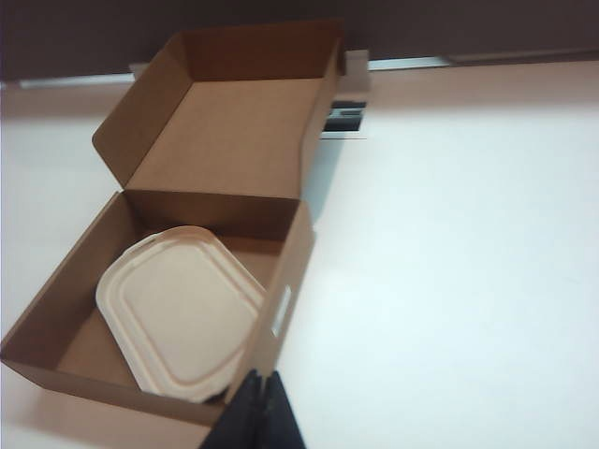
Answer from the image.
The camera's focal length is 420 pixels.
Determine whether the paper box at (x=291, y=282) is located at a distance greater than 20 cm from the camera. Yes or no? yes
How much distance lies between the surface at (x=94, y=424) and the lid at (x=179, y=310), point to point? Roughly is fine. about 11 cm
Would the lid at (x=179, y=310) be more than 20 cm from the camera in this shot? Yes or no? yes
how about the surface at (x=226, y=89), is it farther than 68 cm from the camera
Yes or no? no
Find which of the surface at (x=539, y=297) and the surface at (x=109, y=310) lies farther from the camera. the surface at (x=109, y=310)
